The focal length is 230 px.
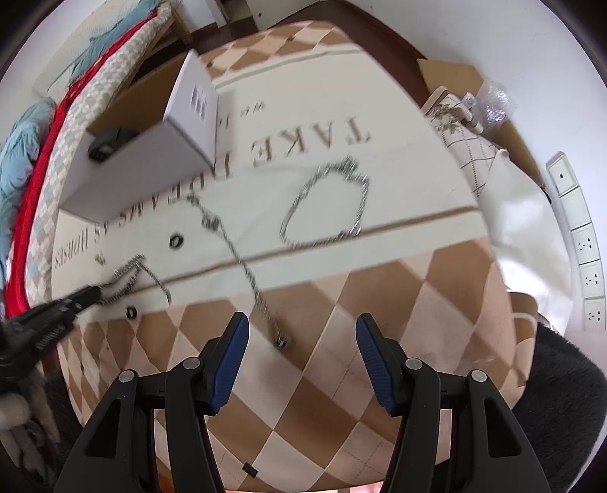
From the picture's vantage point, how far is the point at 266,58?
0.21 metres

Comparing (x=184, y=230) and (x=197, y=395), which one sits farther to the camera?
(x=184, y=230)

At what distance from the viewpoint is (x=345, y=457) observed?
0.398 ft

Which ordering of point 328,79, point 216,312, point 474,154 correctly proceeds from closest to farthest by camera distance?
1. point 216,312
2. point 328,79
3. point 474,154

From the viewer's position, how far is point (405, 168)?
156 millimetres

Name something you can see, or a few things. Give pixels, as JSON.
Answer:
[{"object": "fine silver bracelet", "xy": [326, 205]}]

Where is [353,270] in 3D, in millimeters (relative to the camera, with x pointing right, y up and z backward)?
(33, -8, -149)

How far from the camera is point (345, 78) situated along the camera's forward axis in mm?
185

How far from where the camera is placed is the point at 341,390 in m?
0.13

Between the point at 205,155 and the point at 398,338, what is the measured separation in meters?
0.20

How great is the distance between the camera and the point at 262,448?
0.433 feet

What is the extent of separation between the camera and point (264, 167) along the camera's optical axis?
17.5cm

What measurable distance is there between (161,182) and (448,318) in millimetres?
257

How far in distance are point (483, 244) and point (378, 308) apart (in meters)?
0.10

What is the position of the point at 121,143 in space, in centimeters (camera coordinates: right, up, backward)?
(-20.8, 13.2, -18.4)

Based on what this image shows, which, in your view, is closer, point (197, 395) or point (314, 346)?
point (197, 395)

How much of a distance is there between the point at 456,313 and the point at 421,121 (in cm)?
16.2

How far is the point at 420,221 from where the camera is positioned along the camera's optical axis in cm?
14.6
